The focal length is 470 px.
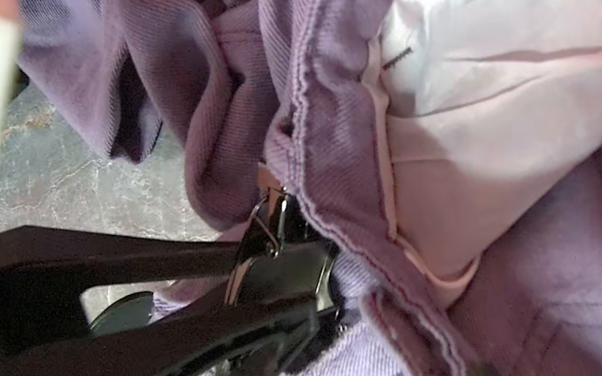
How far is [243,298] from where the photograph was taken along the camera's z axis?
0.514 ft

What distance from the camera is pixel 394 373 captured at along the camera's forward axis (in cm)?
15.6

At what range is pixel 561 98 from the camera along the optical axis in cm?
10.8

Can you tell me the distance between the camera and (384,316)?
13.3 centimetres

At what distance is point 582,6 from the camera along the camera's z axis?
96mm

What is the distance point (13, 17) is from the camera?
9.2 centimetres

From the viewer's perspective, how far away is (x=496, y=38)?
11.1cm

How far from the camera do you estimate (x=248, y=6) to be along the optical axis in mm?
181

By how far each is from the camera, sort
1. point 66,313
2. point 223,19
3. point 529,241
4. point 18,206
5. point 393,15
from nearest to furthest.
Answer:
point 393,15 → point 529,241 → point 66,313 → point 223,19 → point 18,206

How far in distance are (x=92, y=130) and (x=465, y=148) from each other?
0.21 meters

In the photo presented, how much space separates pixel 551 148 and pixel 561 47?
25 mm

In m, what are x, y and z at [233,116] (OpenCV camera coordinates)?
(-0.026, -0.029, 0.197)

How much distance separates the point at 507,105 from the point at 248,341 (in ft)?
0.32

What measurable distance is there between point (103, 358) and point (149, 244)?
0.151ft

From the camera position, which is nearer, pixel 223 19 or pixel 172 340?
pixel 172 340

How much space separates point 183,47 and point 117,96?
0.248 feet

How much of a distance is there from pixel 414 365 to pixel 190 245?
87 mm

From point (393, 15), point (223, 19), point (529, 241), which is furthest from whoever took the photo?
point (223, 19)

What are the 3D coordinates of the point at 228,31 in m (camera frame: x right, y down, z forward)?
(-0.027, -0.058, 0.185)

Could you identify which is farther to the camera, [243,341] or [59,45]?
[59,45]

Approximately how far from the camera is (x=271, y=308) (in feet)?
0.50

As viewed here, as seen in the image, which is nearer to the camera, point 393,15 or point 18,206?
point 393,15

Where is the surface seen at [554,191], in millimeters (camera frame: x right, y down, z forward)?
(76, 1, 134)
